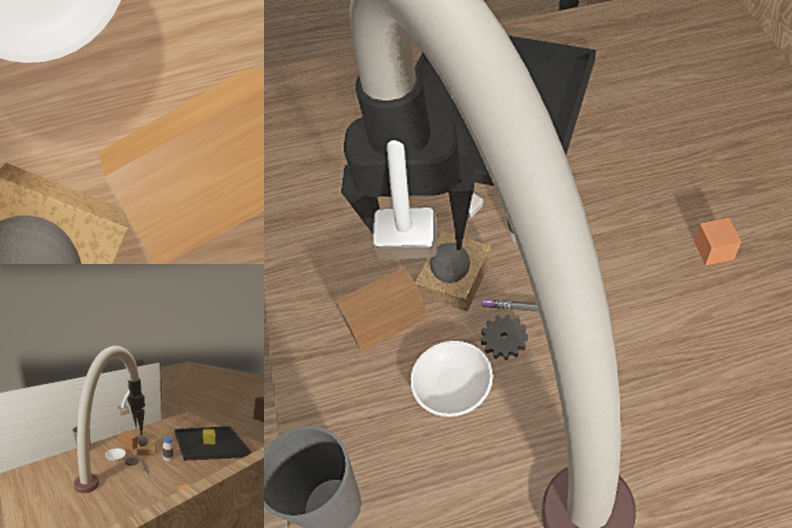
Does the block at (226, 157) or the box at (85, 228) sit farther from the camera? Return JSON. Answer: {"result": "box"}
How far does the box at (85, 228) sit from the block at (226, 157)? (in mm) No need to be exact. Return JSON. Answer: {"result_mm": 68}
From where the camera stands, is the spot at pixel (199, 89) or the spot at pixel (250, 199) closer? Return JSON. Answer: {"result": "spot at pixel (250, 199)"}
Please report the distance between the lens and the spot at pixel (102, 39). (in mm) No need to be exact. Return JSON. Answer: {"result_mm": 187}
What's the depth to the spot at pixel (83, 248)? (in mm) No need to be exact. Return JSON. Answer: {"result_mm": 167}
